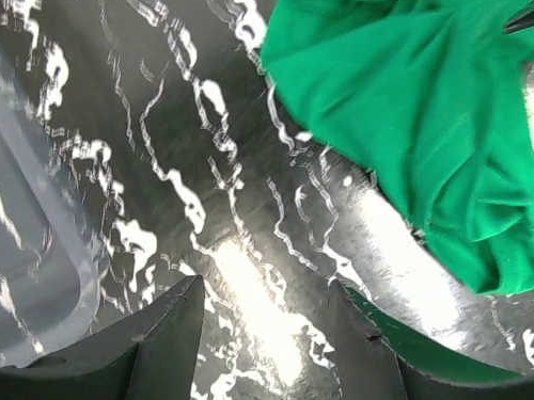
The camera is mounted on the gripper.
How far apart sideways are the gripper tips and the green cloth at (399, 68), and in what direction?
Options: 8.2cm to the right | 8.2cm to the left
8.2cm to the right
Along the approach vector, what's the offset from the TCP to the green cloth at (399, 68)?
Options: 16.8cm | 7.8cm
16.8cm
